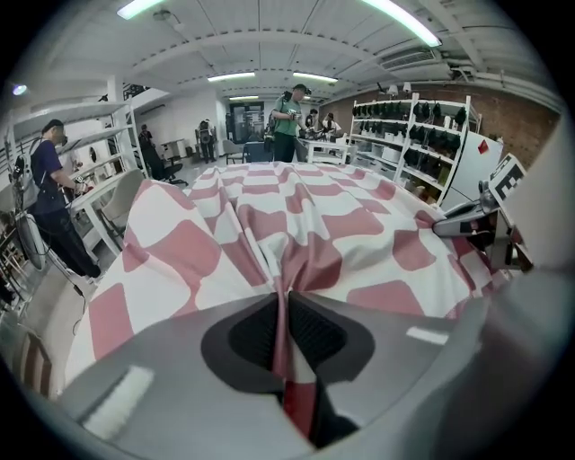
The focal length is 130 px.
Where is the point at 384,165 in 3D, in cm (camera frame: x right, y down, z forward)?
(220.8, -132.7, 239.4)

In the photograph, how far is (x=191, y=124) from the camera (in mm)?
3922

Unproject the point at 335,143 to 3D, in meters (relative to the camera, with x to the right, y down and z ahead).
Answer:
(0.747, -1.184, 1.668)

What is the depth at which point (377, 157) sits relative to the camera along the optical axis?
2.488 meters

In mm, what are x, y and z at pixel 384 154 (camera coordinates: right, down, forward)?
(2171, -1542, 2262)

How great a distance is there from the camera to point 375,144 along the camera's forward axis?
250.7cm

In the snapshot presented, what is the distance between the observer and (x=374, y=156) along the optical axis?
257.4 cm

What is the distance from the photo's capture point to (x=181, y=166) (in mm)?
2301

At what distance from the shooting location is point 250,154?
2694 mm

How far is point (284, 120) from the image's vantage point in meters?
1.642

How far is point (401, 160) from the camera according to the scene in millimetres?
1901

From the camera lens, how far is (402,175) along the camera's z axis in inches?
80.11
